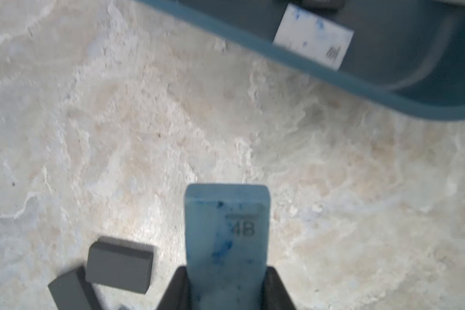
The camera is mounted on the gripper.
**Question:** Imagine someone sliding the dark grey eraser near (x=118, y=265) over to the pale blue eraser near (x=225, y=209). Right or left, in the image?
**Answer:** right

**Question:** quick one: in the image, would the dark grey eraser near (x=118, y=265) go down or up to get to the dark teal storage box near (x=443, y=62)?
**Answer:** up

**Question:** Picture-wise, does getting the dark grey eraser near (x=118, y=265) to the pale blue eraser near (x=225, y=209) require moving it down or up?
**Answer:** up

